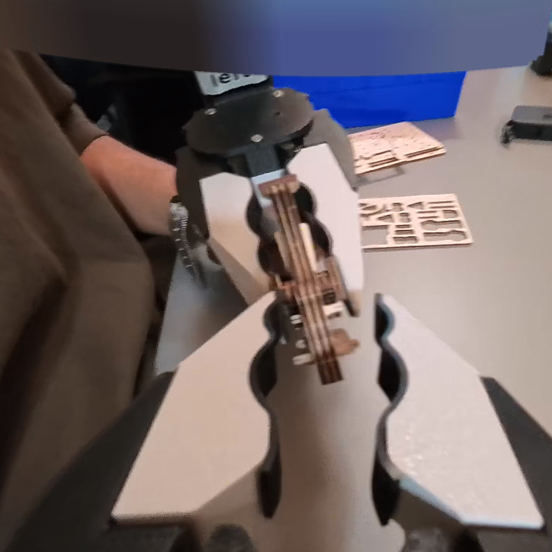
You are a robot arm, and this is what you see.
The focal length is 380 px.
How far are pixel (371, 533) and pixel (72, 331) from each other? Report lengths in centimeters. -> Straight line: 21.1 cm.
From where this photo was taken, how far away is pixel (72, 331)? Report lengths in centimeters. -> I'd estimate 25.4 cm.
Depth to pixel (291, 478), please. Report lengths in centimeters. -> Maybe 21.3 cm.
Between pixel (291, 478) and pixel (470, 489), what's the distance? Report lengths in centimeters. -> Around 17.8 cm.
